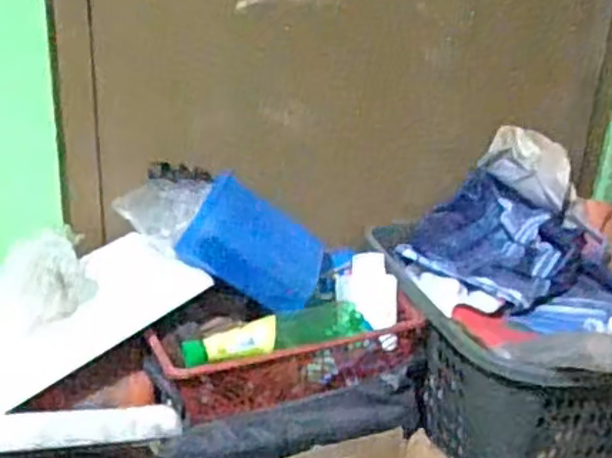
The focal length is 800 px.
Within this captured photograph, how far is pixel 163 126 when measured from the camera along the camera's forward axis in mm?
1079

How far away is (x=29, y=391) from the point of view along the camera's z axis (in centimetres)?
87.0

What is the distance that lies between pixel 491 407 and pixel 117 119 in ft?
1.96

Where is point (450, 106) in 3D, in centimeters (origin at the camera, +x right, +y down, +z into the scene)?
(22.4, -19.1, 125.6)

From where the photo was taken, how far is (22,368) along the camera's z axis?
2.899 feet

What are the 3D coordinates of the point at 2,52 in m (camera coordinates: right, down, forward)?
(-0.356, -0.207, 0.940)

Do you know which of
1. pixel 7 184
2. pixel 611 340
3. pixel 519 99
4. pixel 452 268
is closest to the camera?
pixel 611 340

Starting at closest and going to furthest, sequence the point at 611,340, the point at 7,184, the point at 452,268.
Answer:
the point at 611,340, the point at 7,184, the point at 452,268

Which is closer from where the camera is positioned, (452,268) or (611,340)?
(611,340)

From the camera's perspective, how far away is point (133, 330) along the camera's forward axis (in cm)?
94.6

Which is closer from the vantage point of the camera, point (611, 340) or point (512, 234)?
point (611, 340)

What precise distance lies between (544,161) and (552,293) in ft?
0.71

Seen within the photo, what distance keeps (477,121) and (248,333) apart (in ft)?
1.86

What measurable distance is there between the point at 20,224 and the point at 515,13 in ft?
2.53

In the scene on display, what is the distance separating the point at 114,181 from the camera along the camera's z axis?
106.0 centimetres

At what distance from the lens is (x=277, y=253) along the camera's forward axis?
1.00 m

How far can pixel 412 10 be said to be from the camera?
1.16m

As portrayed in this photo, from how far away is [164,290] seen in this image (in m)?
0.98

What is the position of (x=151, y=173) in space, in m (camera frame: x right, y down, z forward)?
(-0.201, -0.073, 1.048)

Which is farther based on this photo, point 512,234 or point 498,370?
point 512,234

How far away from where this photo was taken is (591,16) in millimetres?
1236

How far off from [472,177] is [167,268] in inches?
19.98

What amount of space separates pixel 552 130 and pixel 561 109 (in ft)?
0.12
